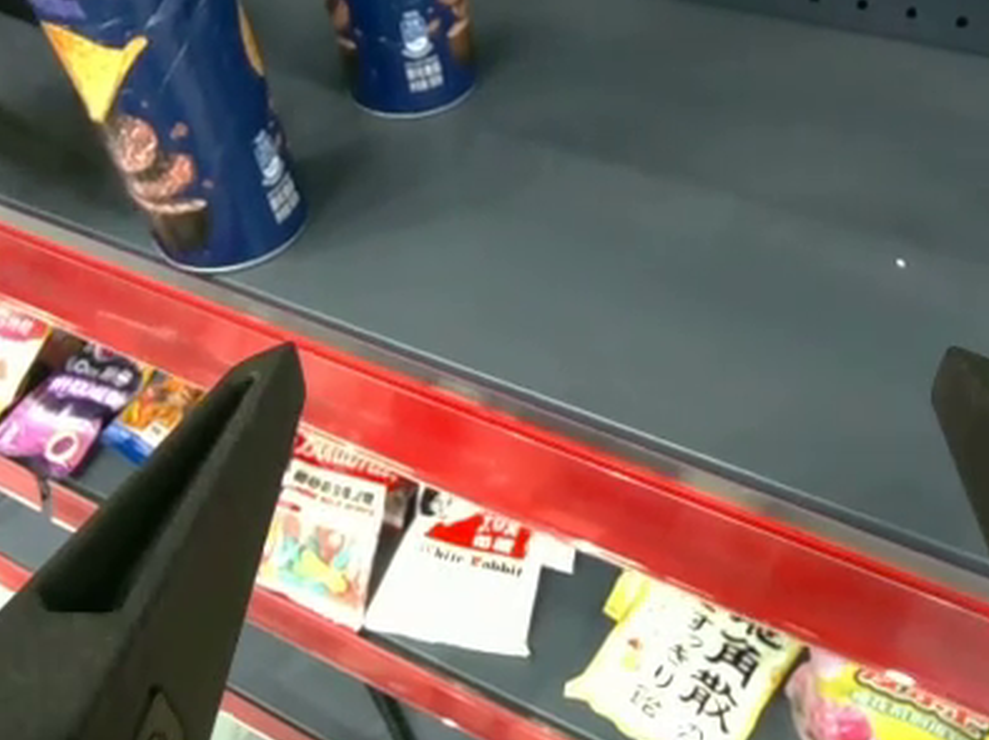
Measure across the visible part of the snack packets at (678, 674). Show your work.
True span ≈ 12.6 cm
Edges: (608, 633), (757, 721)
Apparent span = √((757 - 608)² + (721 - 633)²) = 173 px
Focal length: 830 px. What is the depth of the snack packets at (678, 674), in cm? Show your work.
Depth = focal length × true span / apparent span = 830 × 12.6 / 173 = 60.5 cm
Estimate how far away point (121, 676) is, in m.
0.072
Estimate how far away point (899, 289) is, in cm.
32.1
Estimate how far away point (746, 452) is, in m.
0.276
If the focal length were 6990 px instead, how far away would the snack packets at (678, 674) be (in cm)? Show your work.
Depth = focal length × true span / apparent span = 6990 × 12.6 / 173 = 509.1 cm
